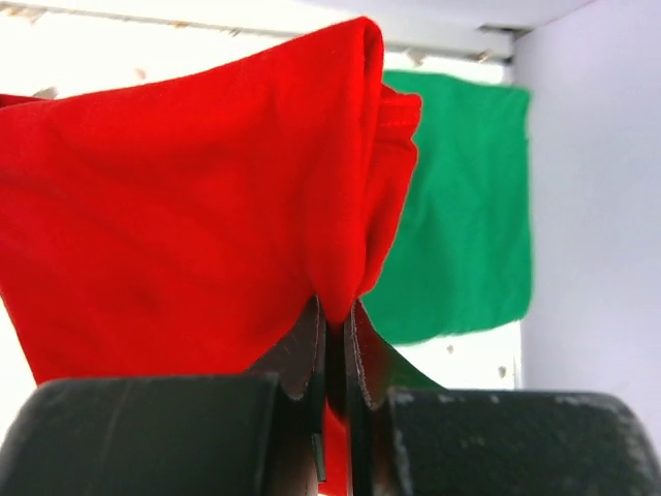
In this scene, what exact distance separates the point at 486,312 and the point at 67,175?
11.70 inches

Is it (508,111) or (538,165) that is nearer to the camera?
(508,111)

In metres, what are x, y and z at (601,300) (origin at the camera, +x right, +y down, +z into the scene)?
(0.230, 0.040, 0.352)

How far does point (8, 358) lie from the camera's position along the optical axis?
0.212m

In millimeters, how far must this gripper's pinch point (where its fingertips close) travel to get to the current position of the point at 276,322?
25

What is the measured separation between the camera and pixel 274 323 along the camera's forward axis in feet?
0.511

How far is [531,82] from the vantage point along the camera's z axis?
1.247 feet

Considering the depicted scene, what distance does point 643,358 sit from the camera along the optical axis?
12.93 inches

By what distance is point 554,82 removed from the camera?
363 mm

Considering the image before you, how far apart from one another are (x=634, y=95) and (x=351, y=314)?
32.9 cm

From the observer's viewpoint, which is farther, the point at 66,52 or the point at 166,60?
the point at 166,60

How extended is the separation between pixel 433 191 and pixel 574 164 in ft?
0.505

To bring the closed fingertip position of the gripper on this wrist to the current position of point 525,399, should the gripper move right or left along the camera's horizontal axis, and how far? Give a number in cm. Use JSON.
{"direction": "right", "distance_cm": 1.6}

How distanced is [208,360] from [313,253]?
0.249 ft

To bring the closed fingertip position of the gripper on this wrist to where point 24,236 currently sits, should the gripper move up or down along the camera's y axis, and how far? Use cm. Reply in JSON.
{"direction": "up", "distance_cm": 2.6}

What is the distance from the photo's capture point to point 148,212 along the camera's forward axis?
0.544ft

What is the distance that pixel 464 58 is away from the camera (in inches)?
13.42

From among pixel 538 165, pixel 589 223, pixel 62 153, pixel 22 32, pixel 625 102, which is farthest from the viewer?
pixel 538 165

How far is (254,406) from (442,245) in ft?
0.944

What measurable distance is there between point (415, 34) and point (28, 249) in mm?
294

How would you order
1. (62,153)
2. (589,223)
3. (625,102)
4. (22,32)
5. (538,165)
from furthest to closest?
(538,165)
(589,223)
(625,102)
(22,32)
(62,153)

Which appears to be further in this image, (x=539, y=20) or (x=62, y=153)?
(x=539, y=20)

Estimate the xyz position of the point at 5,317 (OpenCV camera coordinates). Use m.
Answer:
(-0.174, 0.033, 0.210)

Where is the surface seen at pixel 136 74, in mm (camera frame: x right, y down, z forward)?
(-115, -103, 230)

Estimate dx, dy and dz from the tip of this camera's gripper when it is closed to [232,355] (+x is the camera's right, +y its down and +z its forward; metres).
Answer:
(-0.042, 0.024, 0.017)

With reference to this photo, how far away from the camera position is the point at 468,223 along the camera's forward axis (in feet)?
1.044

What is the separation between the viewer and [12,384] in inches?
8.40
